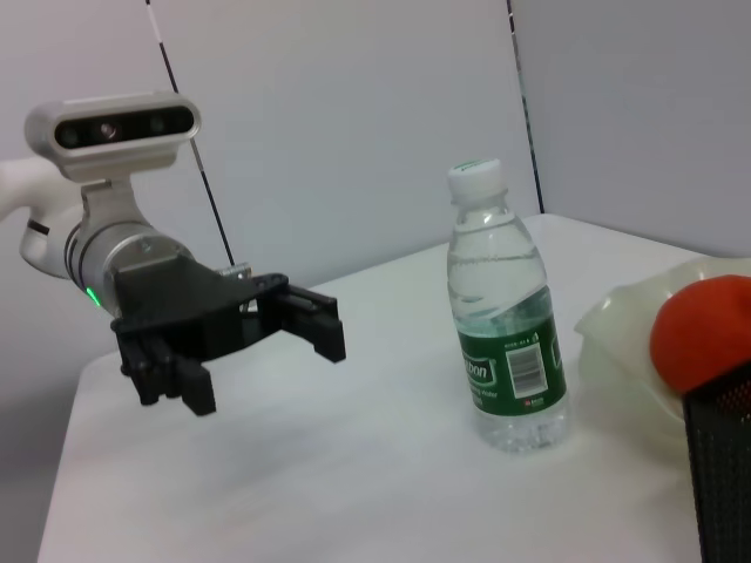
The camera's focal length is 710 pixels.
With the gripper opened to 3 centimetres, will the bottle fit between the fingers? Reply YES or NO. NO
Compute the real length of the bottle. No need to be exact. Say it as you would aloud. eighteen centimetres
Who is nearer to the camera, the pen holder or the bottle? the pen holder
